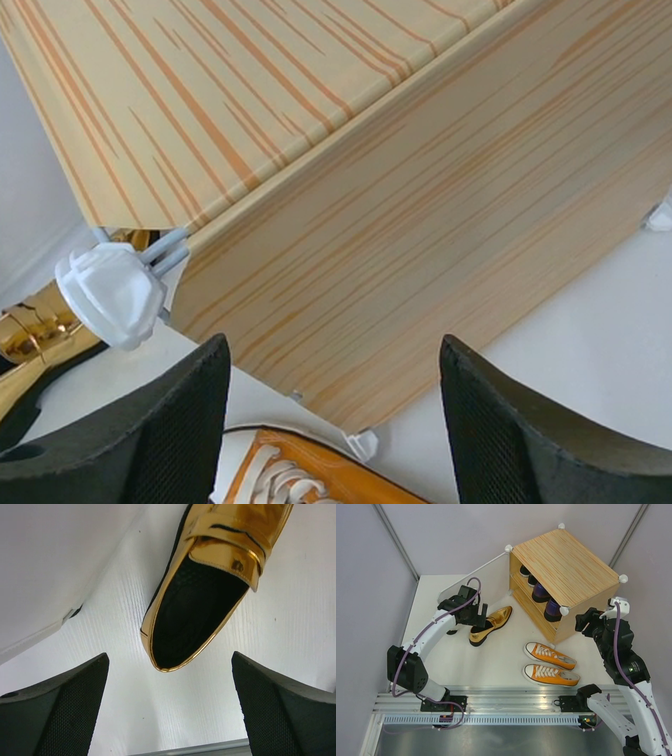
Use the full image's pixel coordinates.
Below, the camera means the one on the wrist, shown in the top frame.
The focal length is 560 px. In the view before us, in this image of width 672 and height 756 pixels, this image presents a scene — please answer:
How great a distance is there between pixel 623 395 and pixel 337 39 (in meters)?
0.35

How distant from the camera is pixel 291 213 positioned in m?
0.19

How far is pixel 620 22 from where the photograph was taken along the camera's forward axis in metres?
0.22

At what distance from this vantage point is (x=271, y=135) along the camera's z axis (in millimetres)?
181

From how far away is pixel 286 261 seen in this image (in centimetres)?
20.9

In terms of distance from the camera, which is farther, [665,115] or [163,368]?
[163,368]

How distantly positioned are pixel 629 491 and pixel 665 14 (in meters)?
0.25

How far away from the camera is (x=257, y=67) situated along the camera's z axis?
0.20 m

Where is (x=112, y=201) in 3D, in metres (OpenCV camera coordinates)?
(-0.076, -0.017, 0.188)

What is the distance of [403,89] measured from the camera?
0.584 feet

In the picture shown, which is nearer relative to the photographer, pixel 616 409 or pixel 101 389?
pixel 616 409

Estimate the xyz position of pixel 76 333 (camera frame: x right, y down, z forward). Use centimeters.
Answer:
(-23.9, 7.5, 50.7)

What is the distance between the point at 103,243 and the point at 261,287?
0.06 m

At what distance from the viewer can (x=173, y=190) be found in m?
0.18

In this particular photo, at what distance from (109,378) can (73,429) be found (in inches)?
19.17

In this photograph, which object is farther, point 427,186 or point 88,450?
point 427,186

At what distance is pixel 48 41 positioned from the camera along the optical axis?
242 mm

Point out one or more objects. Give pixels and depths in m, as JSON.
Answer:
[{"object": "white corner knob", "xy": [108, 294], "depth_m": 0.158}]
